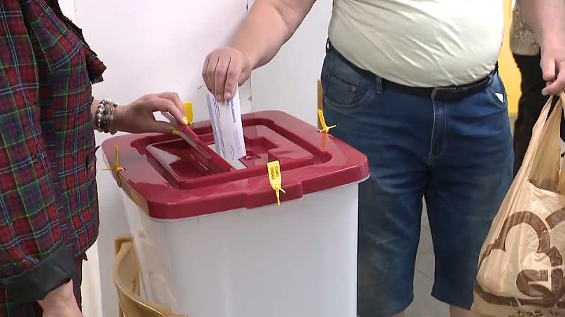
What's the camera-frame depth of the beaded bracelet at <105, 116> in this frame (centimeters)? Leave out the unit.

208.2

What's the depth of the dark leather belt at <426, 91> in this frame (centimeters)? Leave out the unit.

218.7

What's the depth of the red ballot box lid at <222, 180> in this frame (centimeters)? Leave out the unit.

188.4

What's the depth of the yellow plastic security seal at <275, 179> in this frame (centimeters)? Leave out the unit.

185.4

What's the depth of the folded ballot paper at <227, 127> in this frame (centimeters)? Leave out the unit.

199.3

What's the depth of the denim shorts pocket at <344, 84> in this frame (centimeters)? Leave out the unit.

223.3

